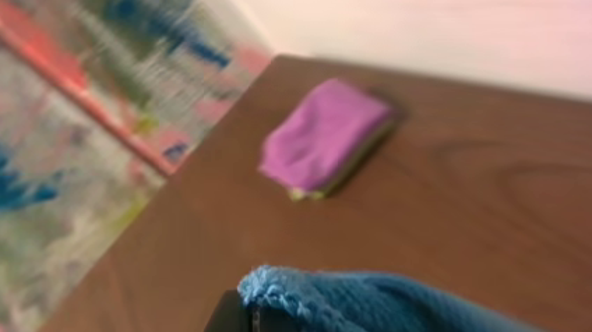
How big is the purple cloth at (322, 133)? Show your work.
Real size ≈ 16.6 cm
Endpoints: (278, 182), (361, 92)
Size in pixels = √((361 - 278)² + (182 - 92)²) = 122 px
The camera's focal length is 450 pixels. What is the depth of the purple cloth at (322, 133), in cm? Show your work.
Depth = focal length × real size / size in pixels = 450 × 16.6 / 122 = 61.2 cm
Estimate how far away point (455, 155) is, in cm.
49.9
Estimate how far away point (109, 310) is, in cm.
79.8
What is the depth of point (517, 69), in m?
0.497
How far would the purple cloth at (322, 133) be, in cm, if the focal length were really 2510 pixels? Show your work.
Depth = focal length × real size / size in pixels = 2510 × 16.6 / 122 = 341.5 cm
